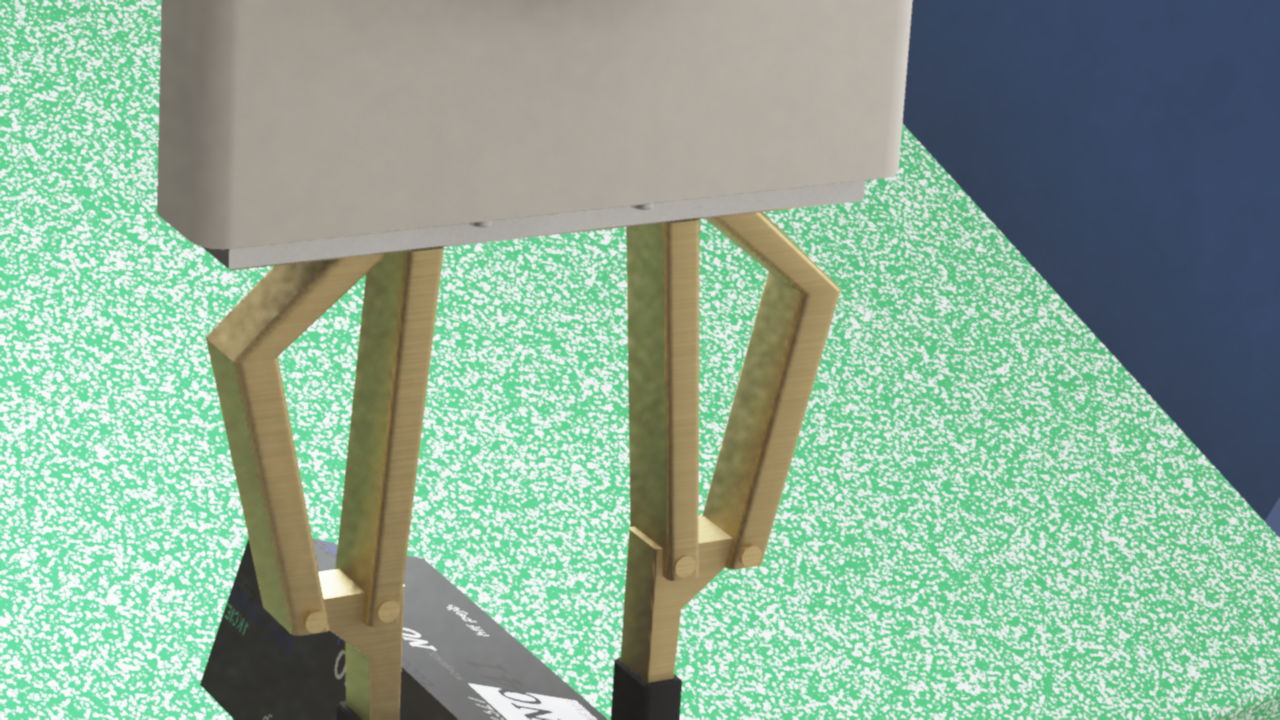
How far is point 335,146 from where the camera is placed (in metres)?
0.804

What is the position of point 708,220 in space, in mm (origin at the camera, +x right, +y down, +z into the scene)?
(13, -27, 864)

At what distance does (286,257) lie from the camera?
0.812 metres

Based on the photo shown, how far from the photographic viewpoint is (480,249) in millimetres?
1463

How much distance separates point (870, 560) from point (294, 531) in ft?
1.968

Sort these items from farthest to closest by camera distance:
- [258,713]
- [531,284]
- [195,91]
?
[531,284] > [258,713] > [195,91]

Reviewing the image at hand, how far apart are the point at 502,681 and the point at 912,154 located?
28.12 inches

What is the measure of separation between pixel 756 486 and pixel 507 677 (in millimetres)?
69

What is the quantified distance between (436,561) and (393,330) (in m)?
0.518

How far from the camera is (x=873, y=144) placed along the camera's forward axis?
0.858m

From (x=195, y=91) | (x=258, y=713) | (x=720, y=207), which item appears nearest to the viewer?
(x=195, y=91)

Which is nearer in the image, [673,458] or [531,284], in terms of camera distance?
[673,458]

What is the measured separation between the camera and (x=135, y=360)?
53.68 inches

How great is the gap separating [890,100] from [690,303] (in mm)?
55

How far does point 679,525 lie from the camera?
2.863 ft

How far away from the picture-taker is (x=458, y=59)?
2.655 feet

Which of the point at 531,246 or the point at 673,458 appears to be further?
the point at 531,246

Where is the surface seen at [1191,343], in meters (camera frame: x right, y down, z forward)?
(0.233, -0.007, 1.882)

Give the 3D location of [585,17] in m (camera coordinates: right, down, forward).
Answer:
(-0.010, -0.063, 0.819)

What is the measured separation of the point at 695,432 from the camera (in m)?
0.867

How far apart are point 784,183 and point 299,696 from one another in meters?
0.158

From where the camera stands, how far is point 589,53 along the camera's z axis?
82.2 centimetres
